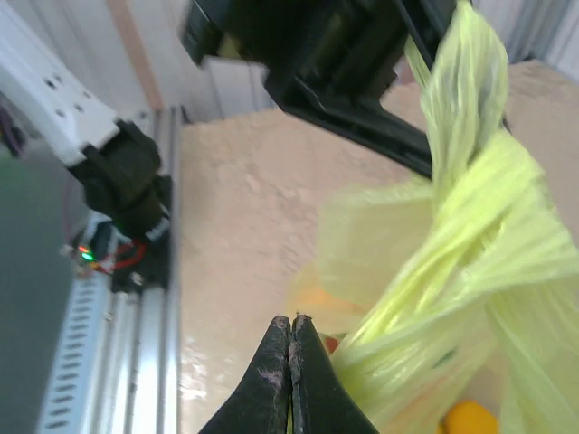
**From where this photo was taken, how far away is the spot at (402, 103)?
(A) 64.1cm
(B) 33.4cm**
(A) 64.1cm

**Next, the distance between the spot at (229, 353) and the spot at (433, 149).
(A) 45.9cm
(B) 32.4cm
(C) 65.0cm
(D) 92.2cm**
(B) 32.4cm

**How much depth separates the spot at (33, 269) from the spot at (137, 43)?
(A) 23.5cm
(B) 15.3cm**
(B) 15.3cm

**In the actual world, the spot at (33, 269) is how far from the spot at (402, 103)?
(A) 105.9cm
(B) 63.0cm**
(B) 63.0cm

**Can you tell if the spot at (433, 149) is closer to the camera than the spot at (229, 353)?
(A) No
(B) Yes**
(B) Yes

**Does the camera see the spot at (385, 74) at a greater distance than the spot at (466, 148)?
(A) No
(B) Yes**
(B) Yes

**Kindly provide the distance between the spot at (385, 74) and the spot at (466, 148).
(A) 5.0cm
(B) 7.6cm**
(A) 5.0cm

